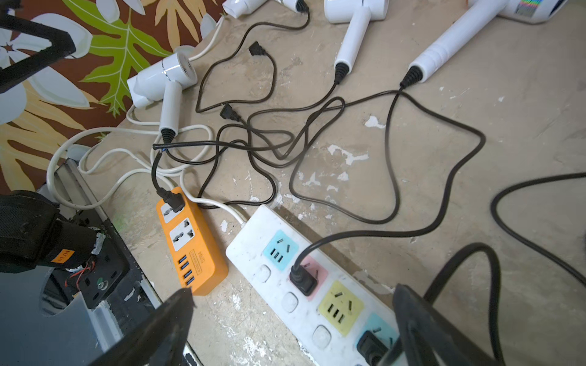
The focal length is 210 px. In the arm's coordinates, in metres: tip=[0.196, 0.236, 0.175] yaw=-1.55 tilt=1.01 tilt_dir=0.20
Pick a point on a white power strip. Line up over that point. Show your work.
White power strip: pixel (328, 319)
Spot straight below the gripper: (328, 305)
Error right in the picture ~ 0.000 m
Error up in the picture ~ -0.011 m
Picture right, in the arm's axes = (cos(yaw), sin(yaw)) = (cos(-1.55), sin(-1.55)) = (0.021, -1.000)
Picture up, in the arm's axes = (-sin(yaw), cos(yaw)) = (1.000, 0.021)
Move = error right * picture right + error up * picture up = 0.000 * (0.021, -1.000) + (-0.011) * (1.000, 0.021) = (-0.011, 0.000) m
New position = tip + move = (0.196, 0.236) + (-0.011, 0.000) = (0.185, 0.236) m
Distance to move = sqrt((-0.011)**2 + 0.000**2) = 0.011 m
Lined up already (within 0.02 m)? 0.011 < 0.02, so yes
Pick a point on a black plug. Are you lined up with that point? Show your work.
Black plug: pixel (300, 276)
Spot straight below the gripper: (328, 305)
Error right in the picture ~ -0.025 m
Error up in the picture ~ 0.024 m
Picture right, in the arm's axes = (cos(yaw), sin(yaw)) = (cos(-1.55), sin(-1.55)) = (0.021, -1.000)
Picture up, in the arm's axes = (-sin(yaw), cos(yaw)) = (1.000, 0.021)
Move = error right * picture right + error up * picture up = -0.025 * (0.021, -1.000) + 0.024 * (1.000, 0.021) = (0.023, 0.026) m
New position = tip + move = (0.196, 0.236) + (0.023, 0.026) = (0.219, 0.262) m
Distance to move = sqrt(0.023**2 + 0.026**2) = 0.035 m
Lined up (within 0.02 m)? 0.035 >= 0.02, so no
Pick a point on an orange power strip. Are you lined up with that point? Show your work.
Orange power strip: pixel (198, 258)
Spot straight below the gripper: (328, 305)
Error right in the picture ~ -0.165 m
Error up in the picture ~ 0.049 m
Picture right, in the arm's axes = (cos(yaw), sin(yaw)) = (cos(-1.55), sin(-1.55)) = (0.021, -1.000)
Picture up, in the arm's axes = (-sin(yaw), cos(yaw)) = (1.000, 0.021)
Move = error right * picture right + error up * picture up = -0.165 * (0.021, -1.000) + 0.049 * (1.000, 0.021) = (0.046, 0.166) m
New position = tip + move = (0.196, 0.236) + (0.046, 0.166) = (0.242, 0.402) m
Distance to move = sqrt(0.046**2 + 0.166**2) = 0.172 m
Lined up (within 0.02 m)? 0.172 >= 0.02, so no
